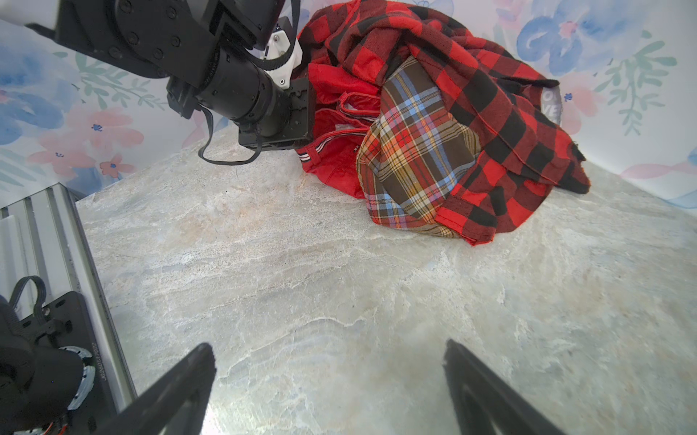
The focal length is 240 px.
Depth of the surface at column 160, row 352 from the viewer?
277 mm
What's the camera's distance to the plain red cloth seen at column 331, row 169?
386 mm
Distance, the plain red cloth seen at column 331, row 169 to the brown-blue-orange plaid shirt seen at column 415, row 150?
127 mm
camera to the brown-blue-orange plaid shirt seen at column 415, row 150 distance pls
335 mm
Find the depth of the surface at column 459, row 257.
334 mm
From the camera's point of view, is the surface at column 188, row 94 more than 100 mm away? Answer yes or no.
yes
What's the range from the camera to the surface at column 404, row 99?
325 mm
